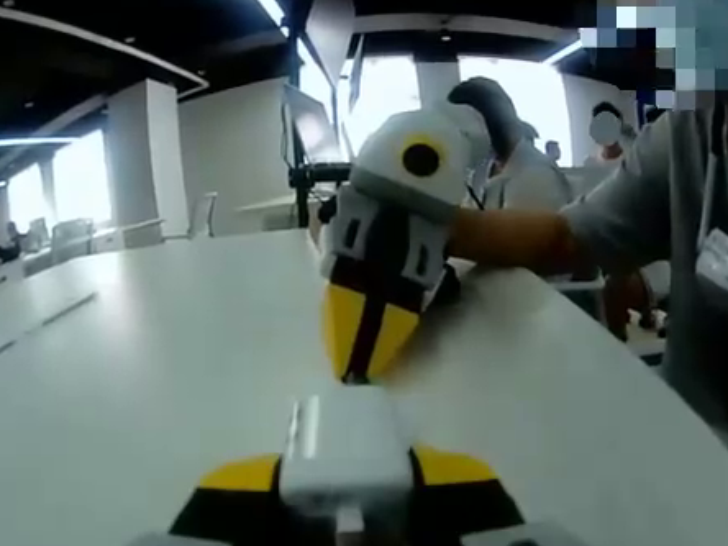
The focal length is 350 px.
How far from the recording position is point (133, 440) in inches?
5.03

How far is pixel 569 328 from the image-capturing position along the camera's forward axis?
0.21 m

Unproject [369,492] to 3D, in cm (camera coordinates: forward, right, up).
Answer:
(7.6, 0.2, -5.6)

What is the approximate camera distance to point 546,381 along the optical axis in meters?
0.16

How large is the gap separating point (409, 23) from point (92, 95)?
4.29m

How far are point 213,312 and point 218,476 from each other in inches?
9.55

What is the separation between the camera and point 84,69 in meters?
2.52

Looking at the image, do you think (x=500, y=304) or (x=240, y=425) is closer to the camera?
(x=240, y=425)

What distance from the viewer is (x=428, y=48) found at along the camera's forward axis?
4.06 m

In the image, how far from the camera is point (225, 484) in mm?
79

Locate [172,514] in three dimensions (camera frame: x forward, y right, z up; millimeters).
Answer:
(90, -69, -89)

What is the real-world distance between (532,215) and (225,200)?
5039 mm

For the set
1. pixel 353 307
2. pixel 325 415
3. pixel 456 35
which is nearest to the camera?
pixel 325 415

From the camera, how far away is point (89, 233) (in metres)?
2.12

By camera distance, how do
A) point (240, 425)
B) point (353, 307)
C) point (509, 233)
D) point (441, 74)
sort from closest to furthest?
point (240, 425)
point (353, 307)
point (509, 233)
point (441, 74)

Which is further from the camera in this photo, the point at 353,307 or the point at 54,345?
the point at 54,345

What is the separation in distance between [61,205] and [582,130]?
8587 mm

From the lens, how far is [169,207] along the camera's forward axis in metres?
4.06

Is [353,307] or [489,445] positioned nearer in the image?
[489,445]

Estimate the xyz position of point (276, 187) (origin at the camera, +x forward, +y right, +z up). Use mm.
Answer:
(4754, -1239, 1234)

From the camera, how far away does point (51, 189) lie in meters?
4.03

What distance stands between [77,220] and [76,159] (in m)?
3.54

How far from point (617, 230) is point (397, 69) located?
4835 mm
